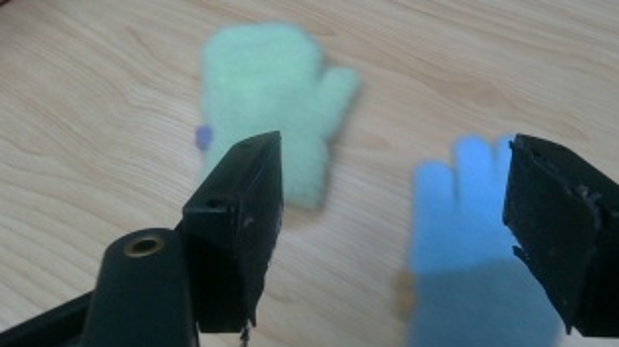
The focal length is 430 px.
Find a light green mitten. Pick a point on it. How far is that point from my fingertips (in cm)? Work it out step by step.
Where the fingertips would meet: pixel (386, 171), depth ≈ 11.2 cm
Light green mitten: pixel (272, 92), depth ≈ 22.9 cm
Ahead = object depth − fingertip depth = 22.9 − 11.2 = 11.7 cm
Right of the fingertips ≈ -5.1 cm
Down from the fingertips ≈ -3.5 cm
Straight-line distance = √(ahead² + right² + down²) = √(11.7² + (-5.1)² + (-3.5)²) = 13.2 cm
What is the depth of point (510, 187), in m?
0.10
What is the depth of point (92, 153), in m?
0.23
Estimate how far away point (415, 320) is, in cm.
17.5
